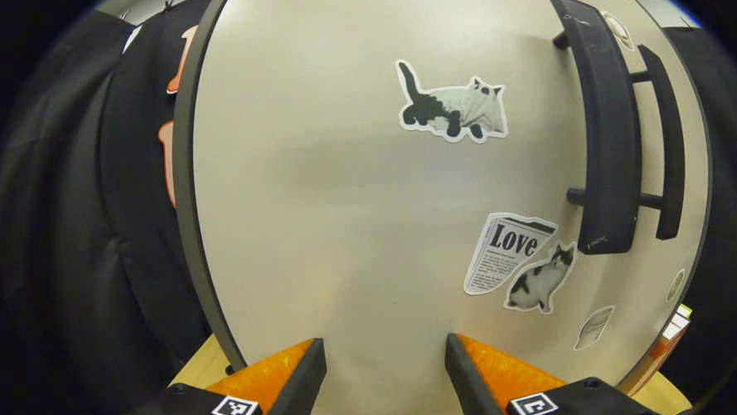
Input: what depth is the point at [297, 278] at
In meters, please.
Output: 0.133 m
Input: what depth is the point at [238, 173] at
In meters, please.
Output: 0.125 m
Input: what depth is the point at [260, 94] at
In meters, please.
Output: 0.115 m
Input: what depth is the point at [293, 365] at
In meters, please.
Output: 0.103 m
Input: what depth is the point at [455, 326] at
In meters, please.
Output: 0.132 m
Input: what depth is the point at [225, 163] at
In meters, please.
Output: 0.124 m
